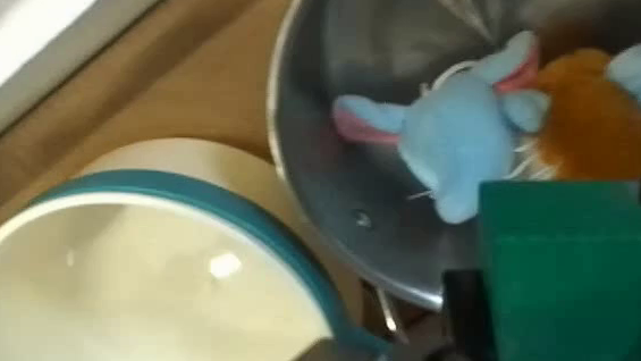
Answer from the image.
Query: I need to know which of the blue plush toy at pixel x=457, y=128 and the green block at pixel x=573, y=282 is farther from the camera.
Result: the blue plush toy
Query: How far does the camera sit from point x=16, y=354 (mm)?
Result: 300 mm
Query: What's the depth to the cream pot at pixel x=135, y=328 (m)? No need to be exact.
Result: 0.33 m
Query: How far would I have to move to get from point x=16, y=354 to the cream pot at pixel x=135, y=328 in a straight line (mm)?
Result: 46 mm
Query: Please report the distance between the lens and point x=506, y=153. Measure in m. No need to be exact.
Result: 0.25 m
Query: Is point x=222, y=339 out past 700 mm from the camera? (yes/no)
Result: no
